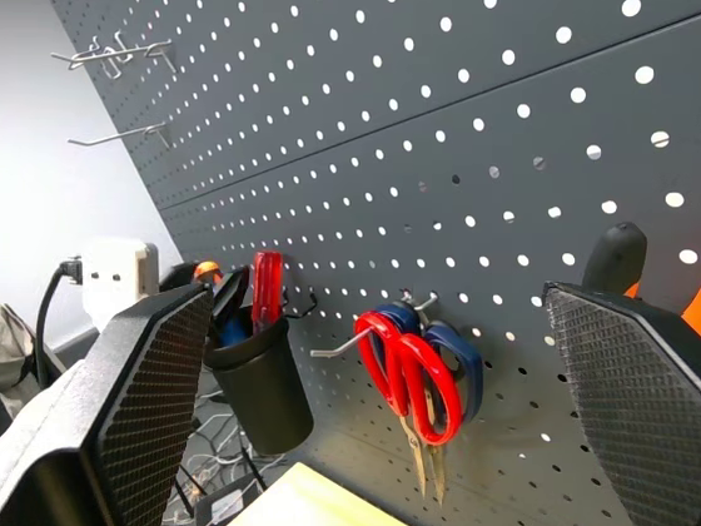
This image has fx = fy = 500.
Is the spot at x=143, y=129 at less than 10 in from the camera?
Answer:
No.
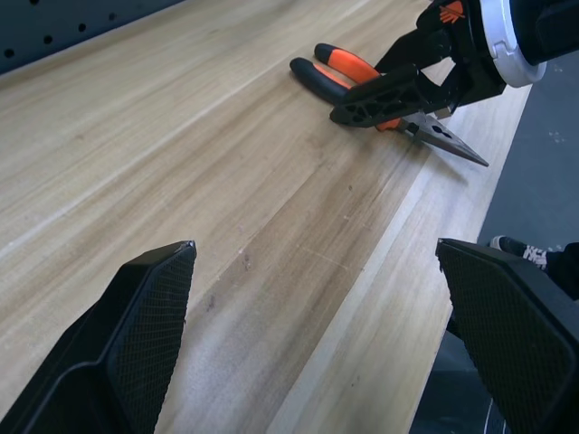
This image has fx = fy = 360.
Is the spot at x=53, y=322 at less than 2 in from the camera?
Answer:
No.
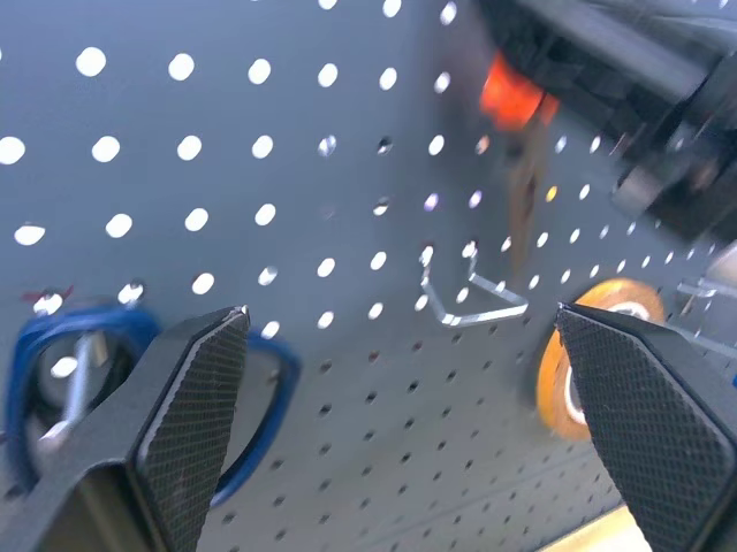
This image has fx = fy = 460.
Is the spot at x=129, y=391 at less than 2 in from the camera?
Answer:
No.
